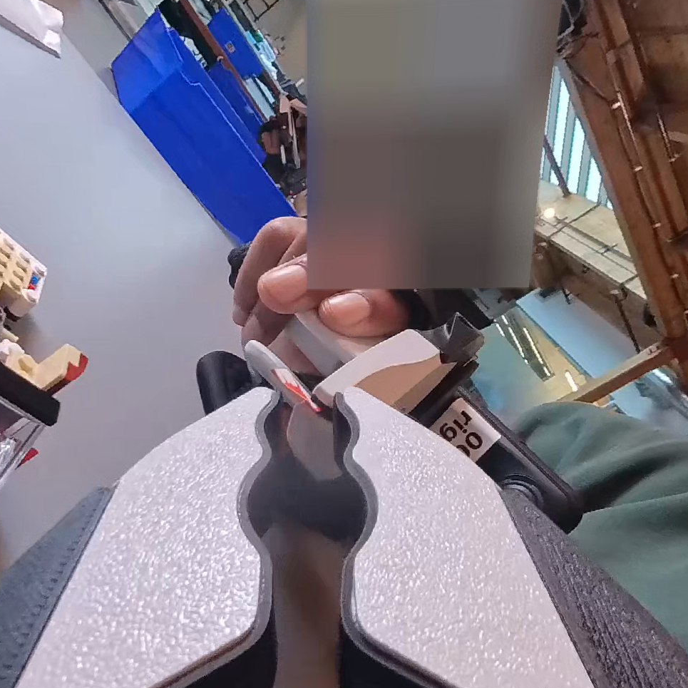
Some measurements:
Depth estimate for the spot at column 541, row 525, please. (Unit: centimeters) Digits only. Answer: 8.7
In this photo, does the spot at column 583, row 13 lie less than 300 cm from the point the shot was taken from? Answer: nope
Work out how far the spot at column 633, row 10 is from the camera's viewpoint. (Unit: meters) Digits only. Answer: 5.069
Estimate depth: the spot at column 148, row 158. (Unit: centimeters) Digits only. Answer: 62.7
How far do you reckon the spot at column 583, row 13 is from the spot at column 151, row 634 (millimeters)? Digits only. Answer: 5358
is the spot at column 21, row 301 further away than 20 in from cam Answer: nope
